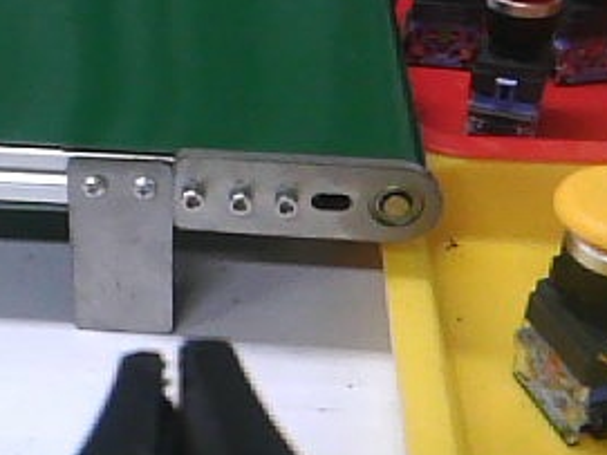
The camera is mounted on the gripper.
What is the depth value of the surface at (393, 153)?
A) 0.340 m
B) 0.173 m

A

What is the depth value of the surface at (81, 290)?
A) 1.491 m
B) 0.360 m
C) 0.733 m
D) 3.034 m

B

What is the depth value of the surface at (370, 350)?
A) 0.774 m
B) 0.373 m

B

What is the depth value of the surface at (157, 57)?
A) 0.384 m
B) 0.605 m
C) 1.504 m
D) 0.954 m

A

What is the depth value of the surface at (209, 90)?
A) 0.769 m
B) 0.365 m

B

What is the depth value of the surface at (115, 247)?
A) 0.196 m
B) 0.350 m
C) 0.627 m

B

